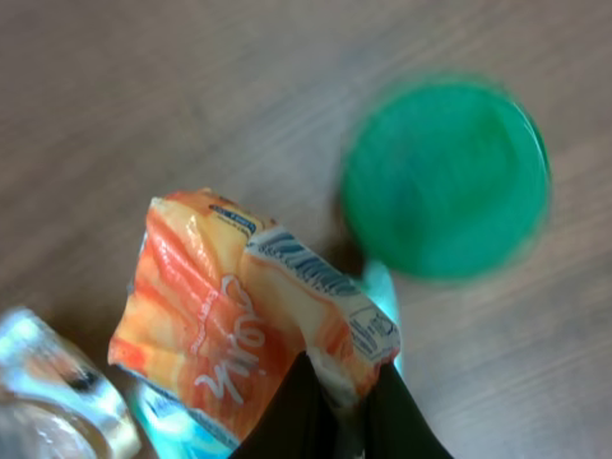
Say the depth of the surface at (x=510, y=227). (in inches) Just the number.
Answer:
4.8
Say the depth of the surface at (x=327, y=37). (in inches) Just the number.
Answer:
8.3
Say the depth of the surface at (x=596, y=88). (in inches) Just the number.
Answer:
7.9
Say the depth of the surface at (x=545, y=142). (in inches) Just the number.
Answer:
7.9
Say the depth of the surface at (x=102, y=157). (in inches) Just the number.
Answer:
8.6
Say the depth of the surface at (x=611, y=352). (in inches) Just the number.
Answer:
7.9
